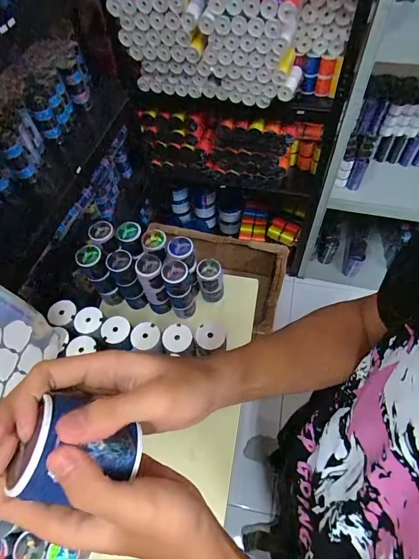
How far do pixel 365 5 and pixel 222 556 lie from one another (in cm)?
110.7

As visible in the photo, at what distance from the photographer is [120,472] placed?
0.203m

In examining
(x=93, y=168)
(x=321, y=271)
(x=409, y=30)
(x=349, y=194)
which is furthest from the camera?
(x=321, y=271)

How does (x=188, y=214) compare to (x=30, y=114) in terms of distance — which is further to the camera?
(x=188, y=214)

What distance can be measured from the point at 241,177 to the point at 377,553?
4.059 feet

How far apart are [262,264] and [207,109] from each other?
0.621 metres

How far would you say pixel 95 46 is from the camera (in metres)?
1.018

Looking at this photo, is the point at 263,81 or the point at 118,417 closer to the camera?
the point at 118,417

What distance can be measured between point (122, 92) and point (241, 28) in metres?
0.458

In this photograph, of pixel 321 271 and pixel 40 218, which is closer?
pixel 40 218

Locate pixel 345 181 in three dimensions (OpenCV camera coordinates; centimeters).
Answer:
(50.1, -36.0, 127.1)

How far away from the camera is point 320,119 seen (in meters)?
1.101

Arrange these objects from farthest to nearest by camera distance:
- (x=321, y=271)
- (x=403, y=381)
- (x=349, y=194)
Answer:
(x=321, y=271), (x=349, y=194), (x=403, y=381)

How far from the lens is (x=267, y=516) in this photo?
1228 mm

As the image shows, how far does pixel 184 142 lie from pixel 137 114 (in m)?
0.185

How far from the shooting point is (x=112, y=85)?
1123 millimetres

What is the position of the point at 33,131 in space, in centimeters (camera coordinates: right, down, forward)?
(-47.6, -39.9, 93.2)

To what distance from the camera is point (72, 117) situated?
1071 mm

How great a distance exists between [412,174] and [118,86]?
1.127 metres

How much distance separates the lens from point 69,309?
0.683 m

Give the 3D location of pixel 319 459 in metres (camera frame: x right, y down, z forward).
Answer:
(0.120, 0.198, 0.379)

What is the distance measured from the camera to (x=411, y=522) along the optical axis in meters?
0.235

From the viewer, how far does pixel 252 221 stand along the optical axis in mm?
1664
